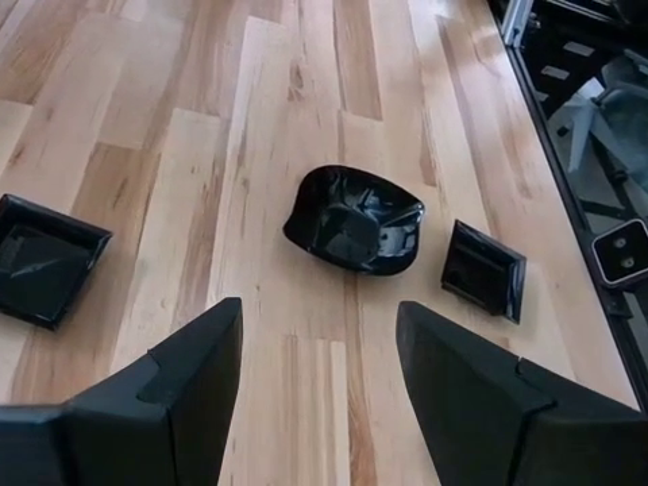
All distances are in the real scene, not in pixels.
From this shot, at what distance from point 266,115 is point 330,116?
0.057 meters

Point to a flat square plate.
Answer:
[23, 257]

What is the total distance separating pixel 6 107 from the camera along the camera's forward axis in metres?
0.269

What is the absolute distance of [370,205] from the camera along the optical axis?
0.302m

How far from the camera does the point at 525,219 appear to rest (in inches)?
15.54

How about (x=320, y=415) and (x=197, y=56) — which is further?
(x=197, y=56)

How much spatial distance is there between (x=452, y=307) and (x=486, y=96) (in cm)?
27.2

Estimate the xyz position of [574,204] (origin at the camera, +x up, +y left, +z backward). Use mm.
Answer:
(36, -236, -432)

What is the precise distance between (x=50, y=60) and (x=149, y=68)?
0.069 m

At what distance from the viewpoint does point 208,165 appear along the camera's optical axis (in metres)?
0.304

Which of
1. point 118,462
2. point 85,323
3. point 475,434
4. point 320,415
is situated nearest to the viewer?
point 118,462

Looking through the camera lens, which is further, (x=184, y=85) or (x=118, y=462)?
(x=184, y=85)

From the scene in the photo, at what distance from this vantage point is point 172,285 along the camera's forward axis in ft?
0.820

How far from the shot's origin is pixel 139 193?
0.273 metres

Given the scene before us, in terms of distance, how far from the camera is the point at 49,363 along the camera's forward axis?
20.6 centimetres

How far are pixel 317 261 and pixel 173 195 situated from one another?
10.5 centimetres

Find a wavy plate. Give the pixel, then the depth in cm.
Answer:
(354,219), 29.0 cm

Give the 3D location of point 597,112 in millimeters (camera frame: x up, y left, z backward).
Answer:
(599, -1251, -2105)

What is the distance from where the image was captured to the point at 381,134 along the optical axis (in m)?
0.387
